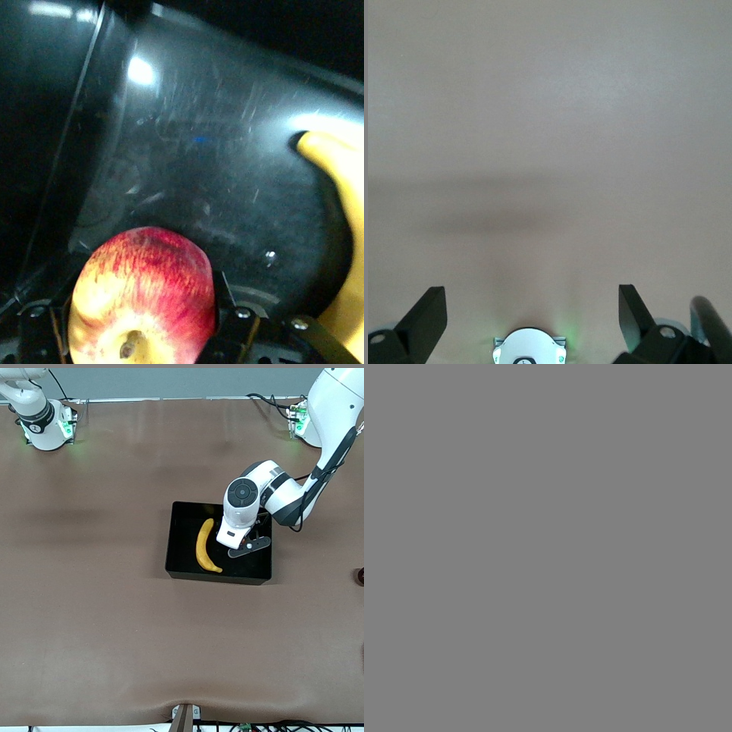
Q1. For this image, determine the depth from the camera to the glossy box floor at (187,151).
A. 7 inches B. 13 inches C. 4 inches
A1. A

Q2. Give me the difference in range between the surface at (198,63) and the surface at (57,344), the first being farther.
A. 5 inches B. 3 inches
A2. B

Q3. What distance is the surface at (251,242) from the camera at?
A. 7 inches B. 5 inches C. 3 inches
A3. A

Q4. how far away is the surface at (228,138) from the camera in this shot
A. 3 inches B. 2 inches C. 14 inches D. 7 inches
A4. D

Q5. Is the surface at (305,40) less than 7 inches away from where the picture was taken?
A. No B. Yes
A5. B

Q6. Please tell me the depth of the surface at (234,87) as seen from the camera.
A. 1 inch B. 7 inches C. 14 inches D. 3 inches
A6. B

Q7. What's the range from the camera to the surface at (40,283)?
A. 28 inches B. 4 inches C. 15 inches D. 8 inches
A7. D

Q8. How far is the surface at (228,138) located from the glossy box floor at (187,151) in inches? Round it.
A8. 1 inch

